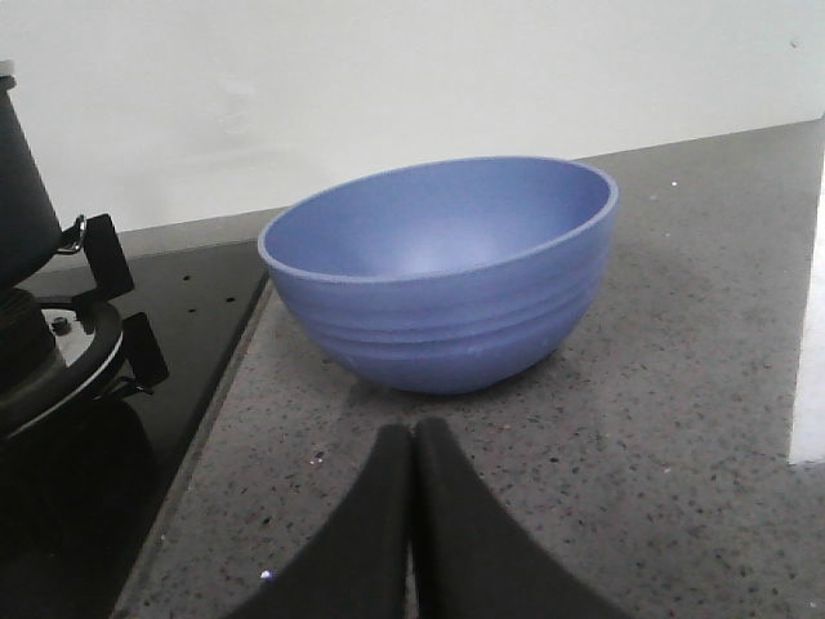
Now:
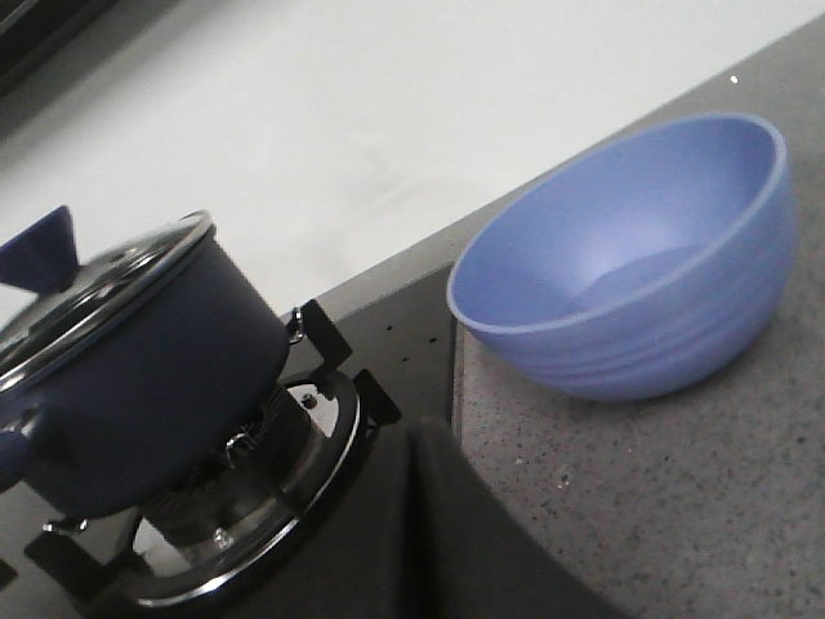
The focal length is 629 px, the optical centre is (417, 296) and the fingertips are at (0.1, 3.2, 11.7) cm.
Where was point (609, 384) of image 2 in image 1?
[394, 362]
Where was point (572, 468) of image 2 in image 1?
[331, 447]
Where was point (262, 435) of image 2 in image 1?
out of view
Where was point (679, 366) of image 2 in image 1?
[466, 361]
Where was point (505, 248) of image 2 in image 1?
[336, 220]
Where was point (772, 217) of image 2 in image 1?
[589, 246]
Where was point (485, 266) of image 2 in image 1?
[310, 226]
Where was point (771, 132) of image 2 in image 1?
[608, 180]
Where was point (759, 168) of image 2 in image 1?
[590, 211]
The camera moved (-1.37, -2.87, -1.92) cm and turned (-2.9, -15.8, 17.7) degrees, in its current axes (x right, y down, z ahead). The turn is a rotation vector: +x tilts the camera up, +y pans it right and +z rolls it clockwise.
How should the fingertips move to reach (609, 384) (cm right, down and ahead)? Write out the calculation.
Match in image 1: (394, 362)
Lens distortion: small
Without the rotation = (394, 362) rotated by (2.9, 15.8, -17.7) degrees = (584, 309)
Parallax in y = 309 - 384 = -75 px
Pixels from centre = 309 - 296 = 13 px
Depth = (focal length * move down - pixels from centre * move ahead) / parallax = (629 * (-2.87) - 13 * (-1.92)) / (-75) = (-1805.23 - (-24.96)) / (-75) = -1780.27 / (-75) = 23.7 cm
Right of the camera = (x - centre x) * depth / focal length = (609 - 417) * 23.7 / 629 = 7.2 cm
Down from the camera = (y - centre y) * depth / focal length = (384 - 296) * 23.7 / 629 = 3.3 cm
Offset = (right, down, depth) - fingertips = (7.2, 3.3, 23.7) - (0.1, 3.2, 11.7) = (7.1, 0.1, 12.0) cm
Is that point where the fingertips would close? no
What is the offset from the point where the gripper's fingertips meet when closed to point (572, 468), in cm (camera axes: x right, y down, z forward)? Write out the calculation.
Match in image 1: (331, 447)
Lens distortion: small
Without the rotation = (331, 447) rotated by (2.9, 15.8, -17.7) degrees = (548, 408)
Parallax in y = 408 - 468 = -60 px
Pixels from centre = 408 - 296 = 112 px
Depth = (focal length * move down - pixels from centre * move ahead) / parallax = (629 * (-2.87) - 112 * (-1.92)) / (-60) = (-1805.23 - (-215.04)) / (-60) = -1590.19 / (-60) = 26.5 cm
Right of the camera = (x - centre x) * depth / focal length = (572 - 417) * 26.5 / 629 = 6.5 cm
Down from the camera = (y - centre y) * depth / focal length = (468 - 296) * 26.5 / 629 = 7.2 cm
Offset = (right, down, depth) - fingertips = (6.5, 7.2, 26.5) - (0.1, 3.2, 11.7) = (6.4, 4.0, 14.8) cm
Is that point where the fingertips would close? no
